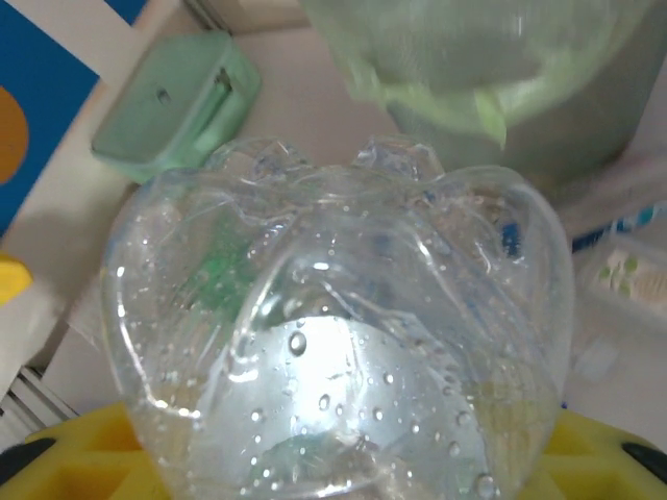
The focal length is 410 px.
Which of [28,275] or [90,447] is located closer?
[90,447]

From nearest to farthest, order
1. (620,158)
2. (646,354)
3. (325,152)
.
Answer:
1. (646,354)
2. (620,158)
3. (325,152)

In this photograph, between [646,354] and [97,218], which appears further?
[97,218]

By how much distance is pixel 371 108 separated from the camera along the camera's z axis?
1.822 feet

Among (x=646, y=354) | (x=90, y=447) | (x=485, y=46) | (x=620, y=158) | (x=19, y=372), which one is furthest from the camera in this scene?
(x=19, y=372)

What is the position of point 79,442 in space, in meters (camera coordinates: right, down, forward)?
(-0.039, 0.030, 0.063)

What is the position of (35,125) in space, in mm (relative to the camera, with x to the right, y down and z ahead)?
(-458, -193, 628)

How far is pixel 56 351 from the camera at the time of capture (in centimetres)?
66.5

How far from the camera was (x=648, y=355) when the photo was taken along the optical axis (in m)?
0.317

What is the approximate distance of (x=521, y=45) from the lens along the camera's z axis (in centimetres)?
19.8

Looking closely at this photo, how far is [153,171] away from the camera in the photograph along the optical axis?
599 mm

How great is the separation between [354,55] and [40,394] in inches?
27.97

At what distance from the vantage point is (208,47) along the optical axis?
2.097 feet

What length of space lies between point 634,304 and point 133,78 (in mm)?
788

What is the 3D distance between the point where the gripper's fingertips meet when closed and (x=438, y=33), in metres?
0.171

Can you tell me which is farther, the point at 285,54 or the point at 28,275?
the point at 285,54

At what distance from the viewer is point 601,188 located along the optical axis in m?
0.338

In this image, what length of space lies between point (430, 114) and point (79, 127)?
64.6cm

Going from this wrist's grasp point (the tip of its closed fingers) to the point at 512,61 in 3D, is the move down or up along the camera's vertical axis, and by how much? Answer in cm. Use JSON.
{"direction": "up", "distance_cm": 13.2}

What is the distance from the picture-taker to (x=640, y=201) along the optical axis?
0.320 metres

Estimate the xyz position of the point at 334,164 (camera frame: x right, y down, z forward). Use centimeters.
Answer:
(0.3, -11.5, 54.7)

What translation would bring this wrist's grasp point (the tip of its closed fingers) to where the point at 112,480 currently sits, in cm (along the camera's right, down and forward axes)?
(-3.3, 0.0, -3.5)

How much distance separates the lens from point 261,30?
2.611 feet

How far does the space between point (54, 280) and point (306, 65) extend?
56.1cm

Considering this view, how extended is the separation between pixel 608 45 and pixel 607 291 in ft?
0.564

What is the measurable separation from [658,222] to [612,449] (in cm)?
36.3

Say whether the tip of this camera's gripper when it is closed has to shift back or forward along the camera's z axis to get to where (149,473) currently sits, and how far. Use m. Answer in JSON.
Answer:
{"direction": "back", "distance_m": 0.036}
